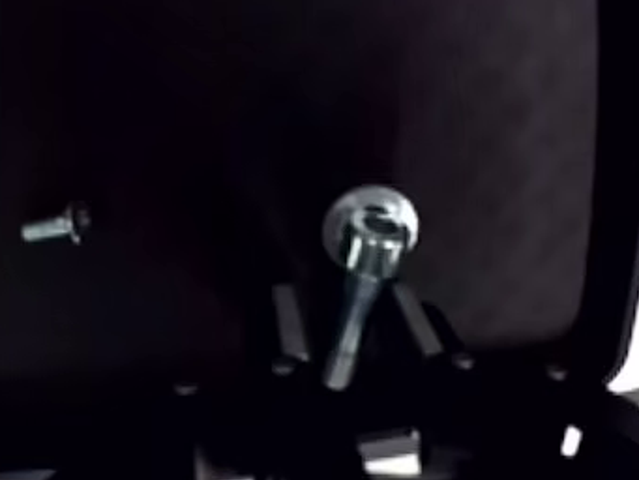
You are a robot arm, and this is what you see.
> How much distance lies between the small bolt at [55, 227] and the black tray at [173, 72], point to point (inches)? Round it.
2
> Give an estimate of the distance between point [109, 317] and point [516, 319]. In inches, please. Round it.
4
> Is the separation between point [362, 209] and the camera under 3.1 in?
Nope.
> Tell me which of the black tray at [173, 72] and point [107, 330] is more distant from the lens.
point [107, 330]
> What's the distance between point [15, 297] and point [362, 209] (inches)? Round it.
4
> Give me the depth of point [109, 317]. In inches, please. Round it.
7
